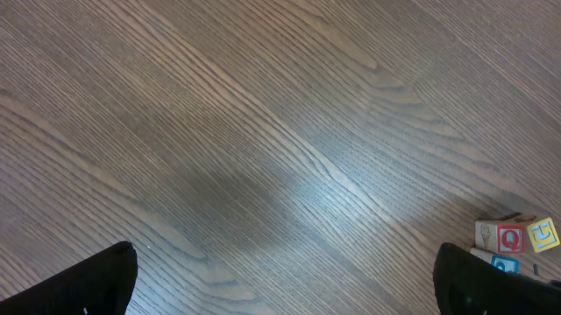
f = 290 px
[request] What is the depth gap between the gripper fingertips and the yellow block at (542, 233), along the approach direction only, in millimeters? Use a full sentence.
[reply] Projected onto the approach axis, the distance from the fingertips to the yellow block at (542, 233) comes to 162 mm.
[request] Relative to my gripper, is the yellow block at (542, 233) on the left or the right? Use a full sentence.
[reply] The side of the gripper that the yellow block at (542, 233) is on is the right.
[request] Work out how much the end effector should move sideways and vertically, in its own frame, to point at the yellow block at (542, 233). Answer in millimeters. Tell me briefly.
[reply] Go 275 mm to the right and 130 mm down.
